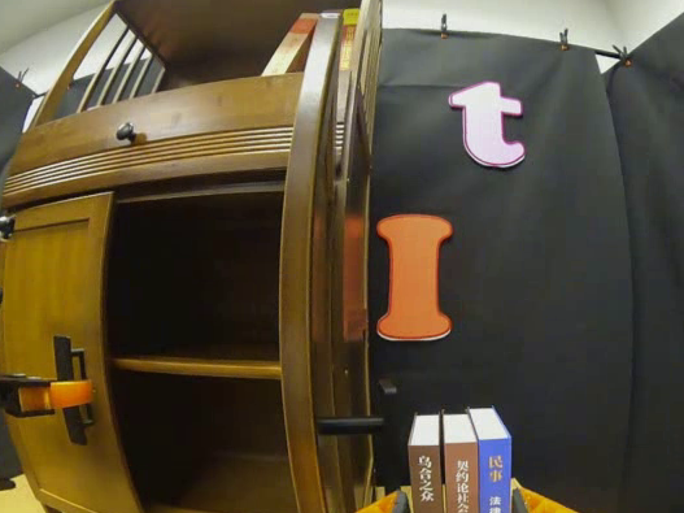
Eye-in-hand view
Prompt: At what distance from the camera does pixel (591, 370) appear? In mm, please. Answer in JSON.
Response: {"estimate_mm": 854}

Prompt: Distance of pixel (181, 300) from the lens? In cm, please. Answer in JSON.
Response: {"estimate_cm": 86.0}

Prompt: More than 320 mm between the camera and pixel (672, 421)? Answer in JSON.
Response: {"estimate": true}

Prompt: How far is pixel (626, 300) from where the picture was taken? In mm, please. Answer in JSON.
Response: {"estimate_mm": 863}

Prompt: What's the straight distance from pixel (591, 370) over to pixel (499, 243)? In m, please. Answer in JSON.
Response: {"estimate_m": 0.440}

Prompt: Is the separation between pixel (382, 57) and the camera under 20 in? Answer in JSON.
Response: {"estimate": false}

